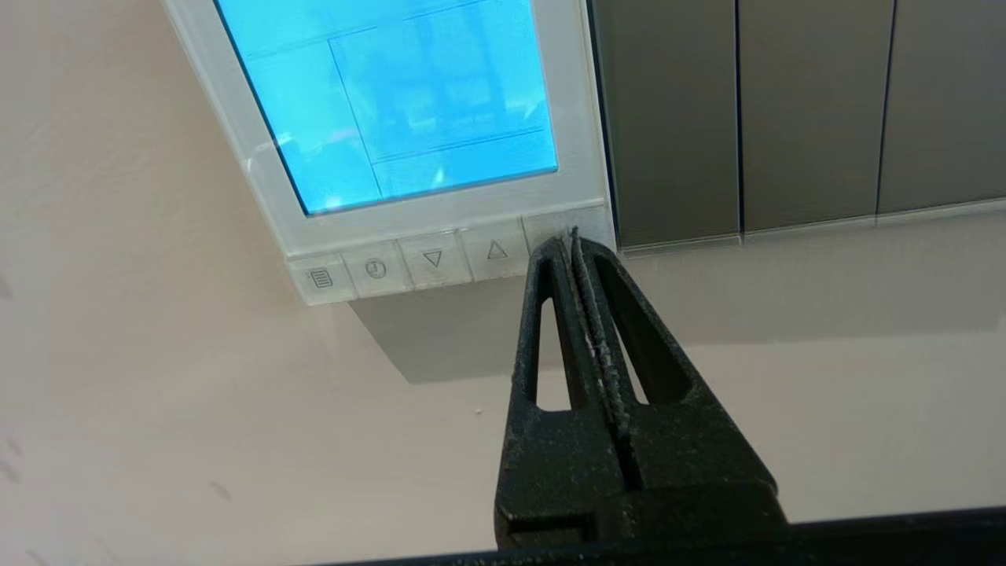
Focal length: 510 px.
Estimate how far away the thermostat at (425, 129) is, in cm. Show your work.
Real size ≈ 8.3 cm
Edges: (234, 152), (598, 109)
Apparent size = √((598 - 234)² + (152 - 109)²) = 367 px
Depth = focal length × real size / apparent size = 510 × 8.3 / 367 = 11.5 cm
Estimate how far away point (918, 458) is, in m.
0.167
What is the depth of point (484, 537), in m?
0.207
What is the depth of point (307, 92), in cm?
10.9
